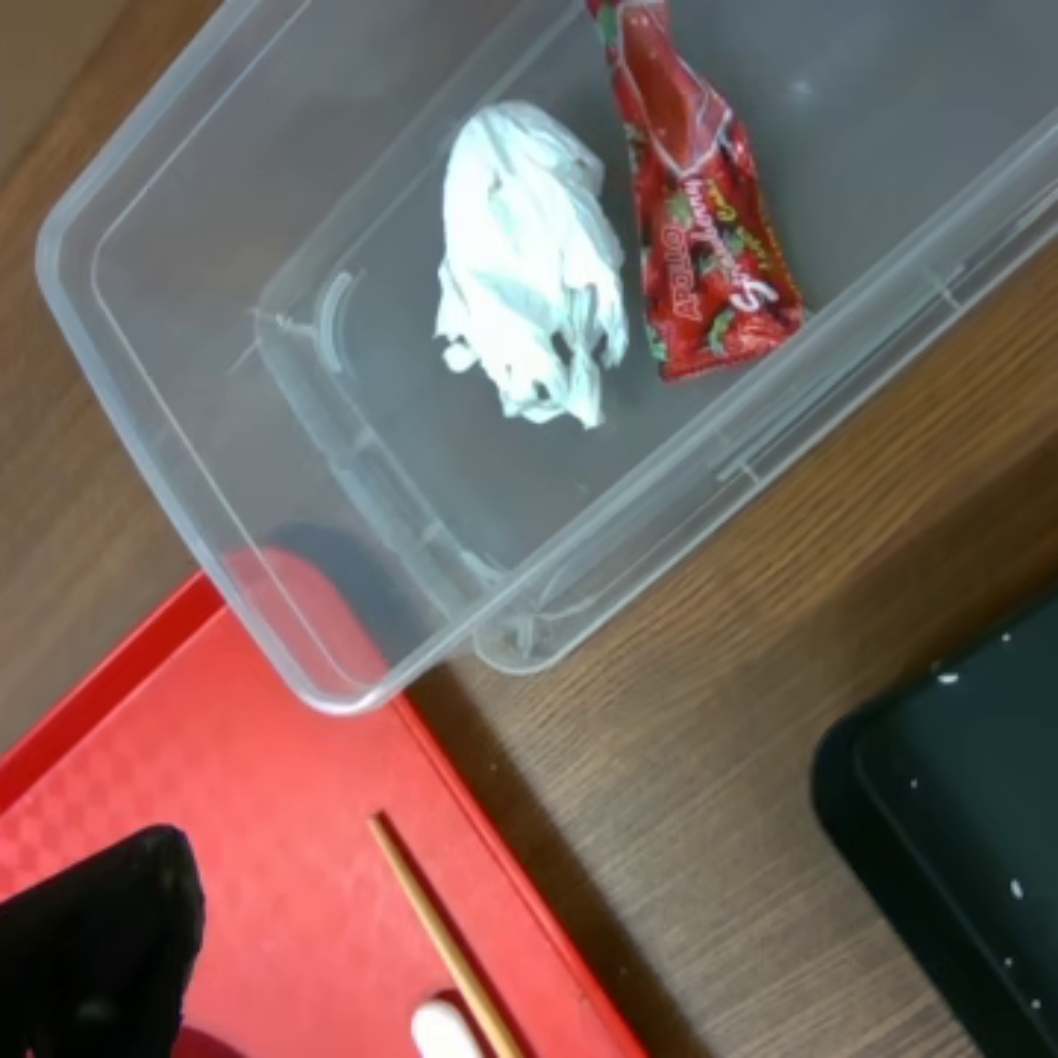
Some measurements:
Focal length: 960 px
Which way the white tissue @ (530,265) moves to reach the black tray @ (947,783), left or right in the image: right.
The horizontal direction the red wrapper must move in the image to reach the black tray @ (947,783) is right.
For the white tissue versus the black tray @ (947,783) in the camera frame, the vertical direction is up.
Considering only the image's vertical axis, the way the red wrapper lies from the black tray @ (947,783) is up.
